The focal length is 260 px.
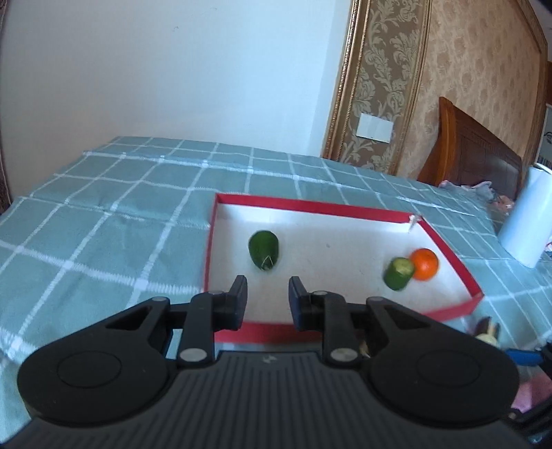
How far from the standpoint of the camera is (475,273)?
0.310 metres

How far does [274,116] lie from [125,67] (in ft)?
1.713

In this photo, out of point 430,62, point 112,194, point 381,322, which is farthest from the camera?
point 430,62

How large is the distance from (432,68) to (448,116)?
0.235 m

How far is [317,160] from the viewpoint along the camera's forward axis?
2.043 feet

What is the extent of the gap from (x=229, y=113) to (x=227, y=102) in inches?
1.40

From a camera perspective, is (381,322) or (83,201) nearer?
(381,322)

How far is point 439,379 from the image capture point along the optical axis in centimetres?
4.2

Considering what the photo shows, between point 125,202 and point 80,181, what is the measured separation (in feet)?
0.420

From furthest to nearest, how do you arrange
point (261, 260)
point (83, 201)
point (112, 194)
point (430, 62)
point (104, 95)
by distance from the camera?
1. point (430, 62)
2. point (104, 95)
3. point (112, 194)
4. point (83, 201)
5. point (261, 260)

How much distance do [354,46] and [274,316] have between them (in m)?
0.839

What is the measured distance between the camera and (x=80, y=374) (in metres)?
0.041

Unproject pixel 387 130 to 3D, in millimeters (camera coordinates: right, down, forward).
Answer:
(464, -344, 883)

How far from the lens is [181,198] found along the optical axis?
355mm

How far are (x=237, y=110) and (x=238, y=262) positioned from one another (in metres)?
0.654

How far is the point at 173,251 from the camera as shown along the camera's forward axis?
0.256m

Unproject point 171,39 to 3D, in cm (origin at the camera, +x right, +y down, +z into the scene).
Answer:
(-29.0, -53.5, 59.2)

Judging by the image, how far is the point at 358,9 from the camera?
1.952 feet

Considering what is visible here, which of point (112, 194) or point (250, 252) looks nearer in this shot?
point (250, 252)

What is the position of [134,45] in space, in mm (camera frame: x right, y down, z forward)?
(-404, -519, 563)

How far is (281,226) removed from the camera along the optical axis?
1.070ft

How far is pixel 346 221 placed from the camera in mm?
347

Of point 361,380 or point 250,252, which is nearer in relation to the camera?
point 361,380
